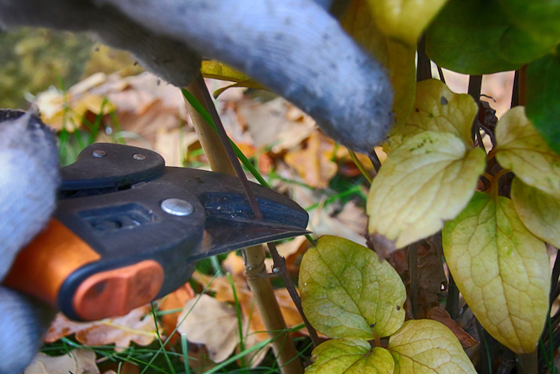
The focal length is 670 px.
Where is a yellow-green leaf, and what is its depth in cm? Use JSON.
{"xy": [500, 270], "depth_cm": 27.3}
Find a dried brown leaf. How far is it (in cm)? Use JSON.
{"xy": [107, 329], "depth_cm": 44.3}
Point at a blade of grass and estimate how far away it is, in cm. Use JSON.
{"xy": [216, 130], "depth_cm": 31.0}
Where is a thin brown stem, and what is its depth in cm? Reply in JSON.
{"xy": [255, 206], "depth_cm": 29.0}
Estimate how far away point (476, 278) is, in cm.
27.5
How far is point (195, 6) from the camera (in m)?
0.218
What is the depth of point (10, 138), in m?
0.246
